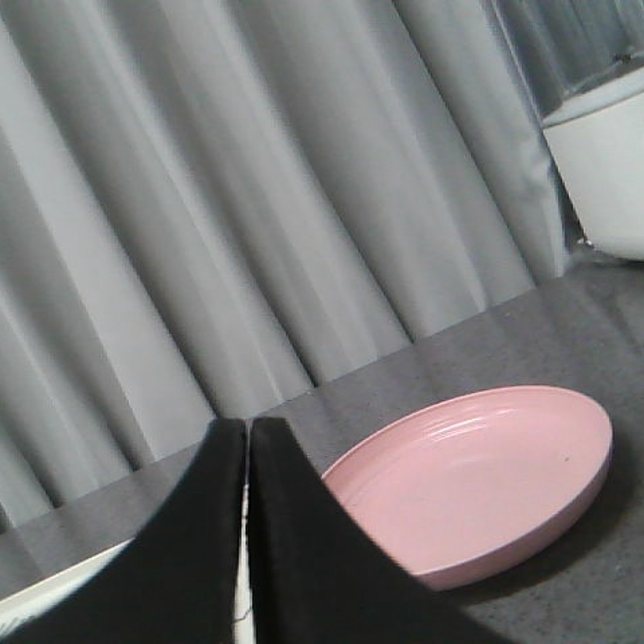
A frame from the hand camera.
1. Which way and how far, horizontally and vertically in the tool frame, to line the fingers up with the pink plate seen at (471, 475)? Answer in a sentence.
The in-plane displacement from the gripper axis to the pink plate seen at (471, 475) amounts to 0.146 m to the right and 0.189 m down.
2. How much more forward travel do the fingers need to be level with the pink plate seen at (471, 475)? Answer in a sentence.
Moving straight along its axis, the tool tip reaches the level of the pink plate seen at (471, 475) after 0.259 m.
